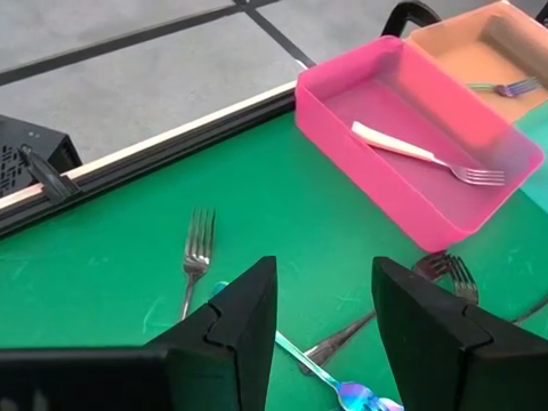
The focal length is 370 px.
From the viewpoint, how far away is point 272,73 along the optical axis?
5.877ft

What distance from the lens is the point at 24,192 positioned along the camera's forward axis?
1.201ft

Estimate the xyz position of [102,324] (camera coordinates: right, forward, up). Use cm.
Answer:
(-14.5, 31.8, -10.1)

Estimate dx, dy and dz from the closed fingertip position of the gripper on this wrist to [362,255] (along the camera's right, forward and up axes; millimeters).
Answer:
(78, 277, -32)

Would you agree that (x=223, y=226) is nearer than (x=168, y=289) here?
No

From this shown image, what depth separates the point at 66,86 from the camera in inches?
62.00

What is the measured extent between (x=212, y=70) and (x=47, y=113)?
2.329 ft

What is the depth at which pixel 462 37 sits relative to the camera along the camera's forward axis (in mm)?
614

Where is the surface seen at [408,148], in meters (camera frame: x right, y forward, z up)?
(0.169, 0.458, 0.071)

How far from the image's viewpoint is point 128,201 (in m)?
0.382

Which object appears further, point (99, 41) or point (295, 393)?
point (99, 41)

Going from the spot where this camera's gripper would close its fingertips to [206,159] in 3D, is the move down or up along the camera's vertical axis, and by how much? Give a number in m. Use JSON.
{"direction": "up", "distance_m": 0.072}

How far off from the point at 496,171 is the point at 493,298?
0.173m

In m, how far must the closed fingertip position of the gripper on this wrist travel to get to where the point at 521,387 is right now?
0.065

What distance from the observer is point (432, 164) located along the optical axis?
467 mm

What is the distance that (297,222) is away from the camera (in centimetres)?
39.7

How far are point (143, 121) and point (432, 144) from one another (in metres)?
1.306

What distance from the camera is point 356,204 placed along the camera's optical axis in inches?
16.49

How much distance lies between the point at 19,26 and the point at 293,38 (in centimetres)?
128.2

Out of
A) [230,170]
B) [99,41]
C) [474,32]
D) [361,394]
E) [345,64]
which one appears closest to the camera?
[361,394]

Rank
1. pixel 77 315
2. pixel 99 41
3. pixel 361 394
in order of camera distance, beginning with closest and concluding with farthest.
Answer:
1. pixel 361 394
2. pixel 77 315
3. pixel 99 41

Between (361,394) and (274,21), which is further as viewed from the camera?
(274,21)

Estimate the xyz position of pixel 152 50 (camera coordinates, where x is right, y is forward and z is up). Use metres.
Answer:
(-0.568, 1.759, 0.725)

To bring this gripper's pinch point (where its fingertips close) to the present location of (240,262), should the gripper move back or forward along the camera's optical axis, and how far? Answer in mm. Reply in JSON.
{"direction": "forward", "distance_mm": 256}

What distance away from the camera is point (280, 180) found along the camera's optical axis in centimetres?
42.2

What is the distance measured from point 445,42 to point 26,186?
0.762 meters

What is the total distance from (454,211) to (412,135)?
121 mm
